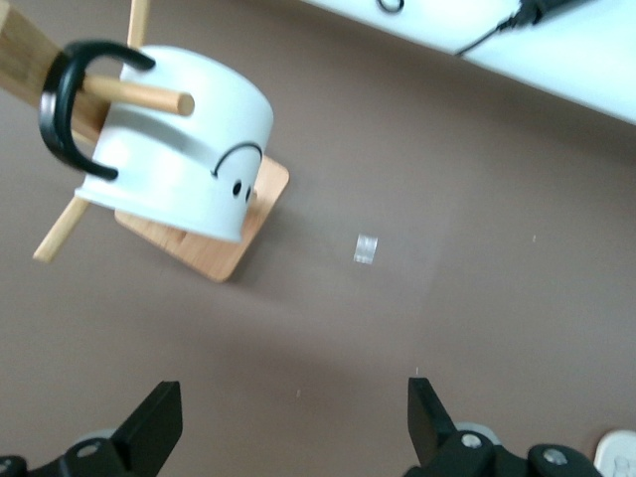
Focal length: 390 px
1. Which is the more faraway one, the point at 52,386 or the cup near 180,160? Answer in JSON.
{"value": "point at 52,386"}
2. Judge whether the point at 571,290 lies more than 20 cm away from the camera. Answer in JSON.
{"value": true}
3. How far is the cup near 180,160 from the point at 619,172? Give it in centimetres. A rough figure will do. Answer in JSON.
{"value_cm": 56}
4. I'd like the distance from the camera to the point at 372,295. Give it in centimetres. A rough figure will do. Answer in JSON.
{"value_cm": 48}
